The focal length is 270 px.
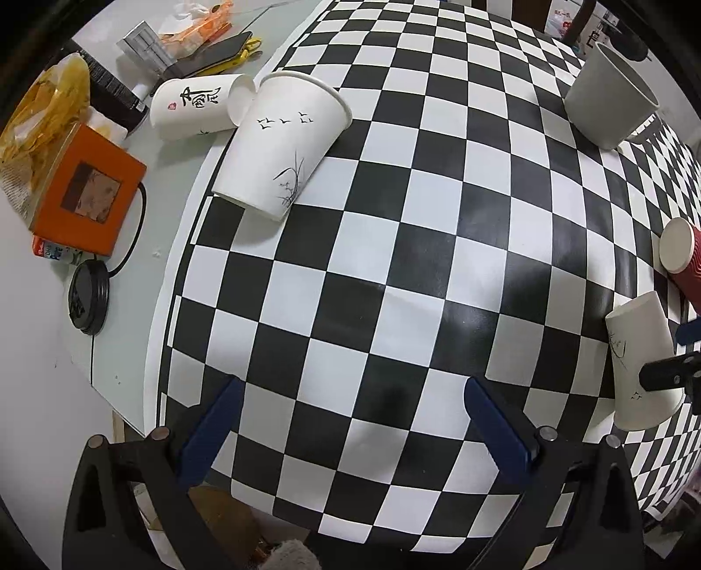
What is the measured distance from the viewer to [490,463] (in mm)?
147

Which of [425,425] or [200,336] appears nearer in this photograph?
[425,425]

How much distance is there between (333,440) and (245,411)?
6.7 cm

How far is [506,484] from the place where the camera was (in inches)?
5.59

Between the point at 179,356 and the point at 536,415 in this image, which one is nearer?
the point at 536,415

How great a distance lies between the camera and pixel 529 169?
0.548 feet

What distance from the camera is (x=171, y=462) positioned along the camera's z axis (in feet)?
0.18

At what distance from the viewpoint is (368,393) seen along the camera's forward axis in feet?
0.54

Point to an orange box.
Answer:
(88, 193)

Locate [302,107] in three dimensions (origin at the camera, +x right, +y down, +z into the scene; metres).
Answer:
(-0.030, -0.112, 0.129)

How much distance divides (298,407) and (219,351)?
0.235 feet

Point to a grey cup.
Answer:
[609, 96]

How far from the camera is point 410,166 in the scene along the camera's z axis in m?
0.18

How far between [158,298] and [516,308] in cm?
28.5

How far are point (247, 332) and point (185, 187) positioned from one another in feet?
0.53

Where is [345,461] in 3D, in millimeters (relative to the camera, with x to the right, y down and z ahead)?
(-5, 113, 160)

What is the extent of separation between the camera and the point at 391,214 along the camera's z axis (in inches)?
6.94

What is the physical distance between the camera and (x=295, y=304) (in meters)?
0.18
